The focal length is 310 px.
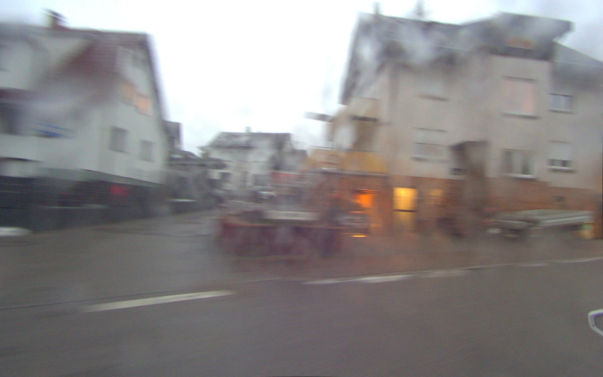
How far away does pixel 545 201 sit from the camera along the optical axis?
13511 mm

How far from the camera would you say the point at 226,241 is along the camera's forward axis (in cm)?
725

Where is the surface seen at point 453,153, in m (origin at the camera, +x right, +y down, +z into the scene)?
(7.11, -1.72, 14.64)

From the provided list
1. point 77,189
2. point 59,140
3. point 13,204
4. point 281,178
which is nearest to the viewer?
point 281,178

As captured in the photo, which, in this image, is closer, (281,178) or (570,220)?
(281,178)

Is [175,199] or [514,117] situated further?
[175,199]

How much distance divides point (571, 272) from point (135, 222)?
1272cm

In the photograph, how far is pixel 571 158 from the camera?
51.0 ft

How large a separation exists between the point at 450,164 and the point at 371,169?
12.9 ft

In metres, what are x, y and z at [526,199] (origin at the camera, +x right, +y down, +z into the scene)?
(9.67, 0.35, 13.42)

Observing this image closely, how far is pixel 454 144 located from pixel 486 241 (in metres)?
5.75

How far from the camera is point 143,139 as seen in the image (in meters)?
17.1

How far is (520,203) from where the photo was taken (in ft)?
43.7

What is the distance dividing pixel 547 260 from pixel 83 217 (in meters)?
13.4

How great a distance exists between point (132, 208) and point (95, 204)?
145 centimetres

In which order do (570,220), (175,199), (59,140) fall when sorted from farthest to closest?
(175,199) → (570,220) → (59,140)

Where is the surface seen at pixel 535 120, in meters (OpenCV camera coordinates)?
(10.21, -3.00, 13.65)

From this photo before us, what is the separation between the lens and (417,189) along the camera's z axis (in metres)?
14.3

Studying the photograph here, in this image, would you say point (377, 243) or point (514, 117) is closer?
point (377, 243)

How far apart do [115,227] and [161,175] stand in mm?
10432

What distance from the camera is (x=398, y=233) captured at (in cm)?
1190

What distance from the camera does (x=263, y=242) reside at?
6.82m

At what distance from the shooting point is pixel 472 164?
46.4ft
